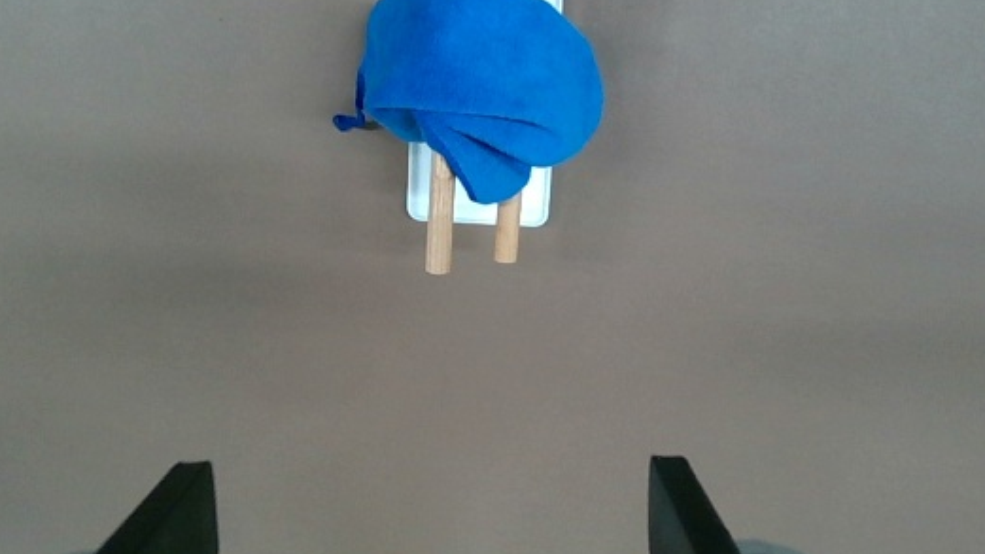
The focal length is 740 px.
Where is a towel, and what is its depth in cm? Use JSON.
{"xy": [479, 72], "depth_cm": 39.5}
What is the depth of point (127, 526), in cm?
12.0
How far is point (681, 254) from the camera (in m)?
0.56
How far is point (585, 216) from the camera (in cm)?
55.5
